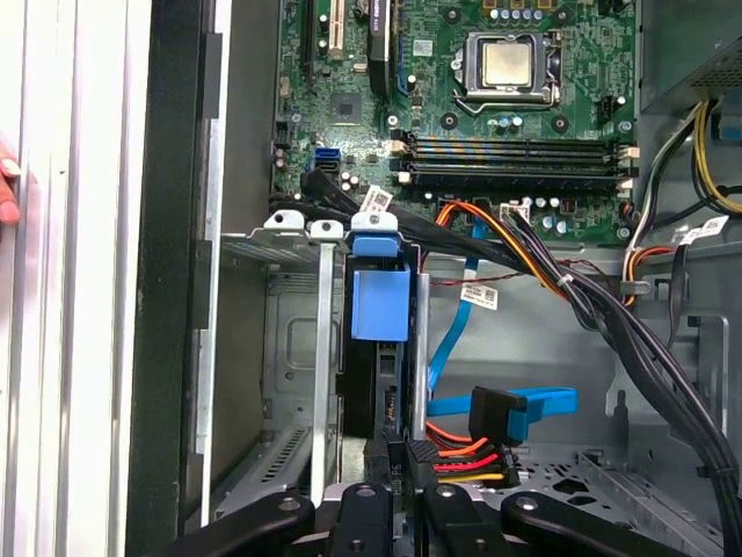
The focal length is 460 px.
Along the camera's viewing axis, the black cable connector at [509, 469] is 0.175 m out.
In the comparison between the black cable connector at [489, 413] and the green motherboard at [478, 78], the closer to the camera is the black cable connector.
